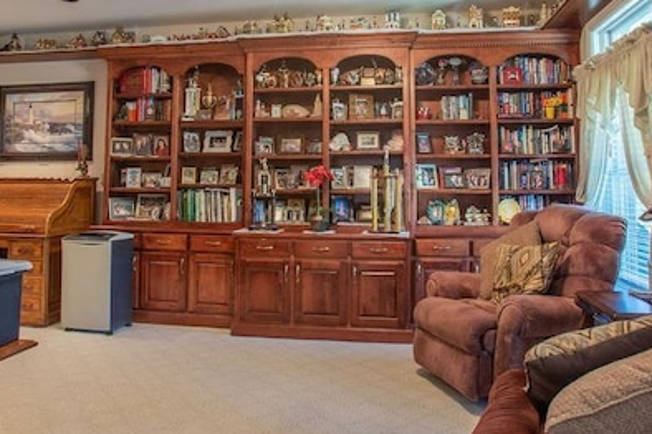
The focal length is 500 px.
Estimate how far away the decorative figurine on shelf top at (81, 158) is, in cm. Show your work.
Edge pixels: (82, 143), (82, 178)
True size ~ 33.1 cm
Size in pixels = 178 - 143 = 35 px
Distance = focal length * true size / size in pixels = 500 * 33.1 / 35 = 472.9 cm
